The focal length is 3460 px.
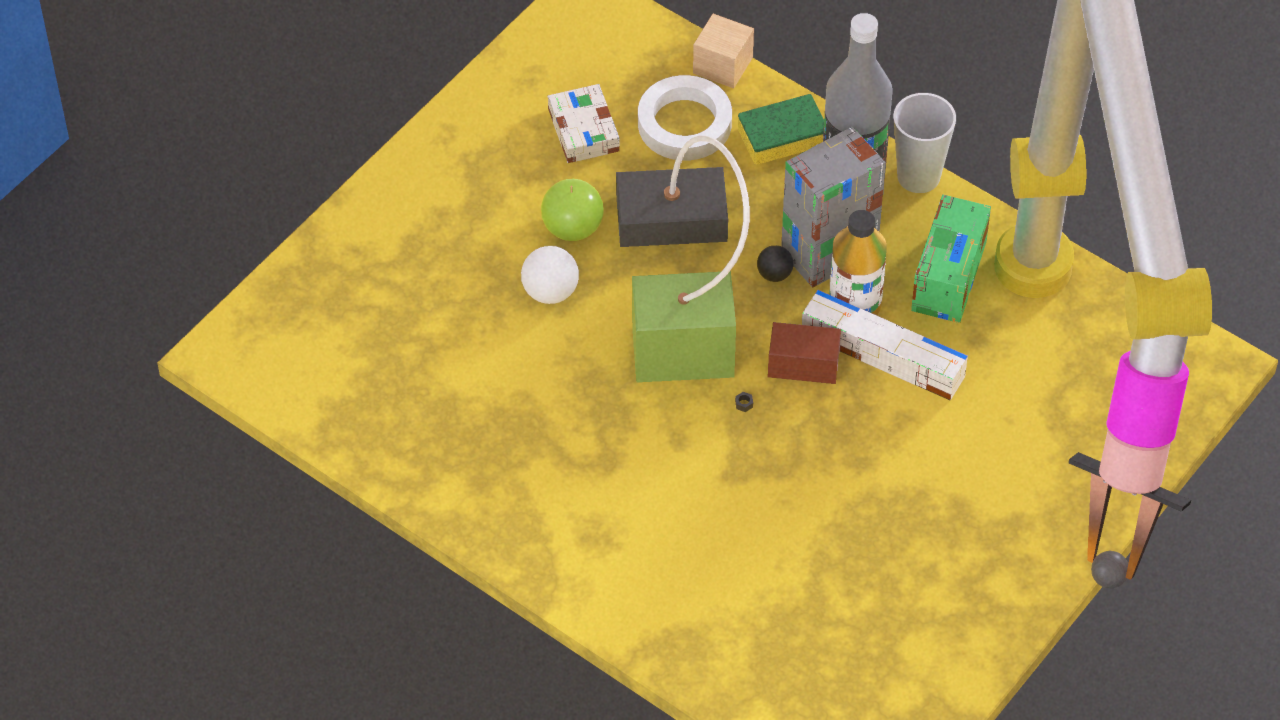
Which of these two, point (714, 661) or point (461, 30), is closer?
point (714, 661)

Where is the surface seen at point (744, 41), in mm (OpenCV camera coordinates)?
(126, -385, 4190)

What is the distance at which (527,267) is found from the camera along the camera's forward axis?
399.2 centimetres

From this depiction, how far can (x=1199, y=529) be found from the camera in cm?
478.4

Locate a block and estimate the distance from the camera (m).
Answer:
(804, 353), 3.929 m

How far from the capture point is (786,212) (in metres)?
4.00

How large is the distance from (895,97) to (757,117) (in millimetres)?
1116

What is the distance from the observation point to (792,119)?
163.42 inches

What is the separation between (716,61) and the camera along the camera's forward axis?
4.19 meters

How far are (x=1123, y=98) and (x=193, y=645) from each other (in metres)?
1.75

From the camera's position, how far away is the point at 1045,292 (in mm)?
4022

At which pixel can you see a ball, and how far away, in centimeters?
[1109,569], 362.4 centimeters

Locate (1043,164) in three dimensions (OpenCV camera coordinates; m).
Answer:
(0.449, -0.217, 3.853)

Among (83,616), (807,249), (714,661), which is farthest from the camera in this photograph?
(83,616)

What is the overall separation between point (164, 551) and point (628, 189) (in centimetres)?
105.6

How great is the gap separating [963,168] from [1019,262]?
115.2 centimetres

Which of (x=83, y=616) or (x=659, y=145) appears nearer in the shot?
(x=659, y=145)

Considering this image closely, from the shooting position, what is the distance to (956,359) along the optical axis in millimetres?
3929

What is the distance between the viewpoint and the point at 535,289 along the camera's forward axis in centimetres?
398.9
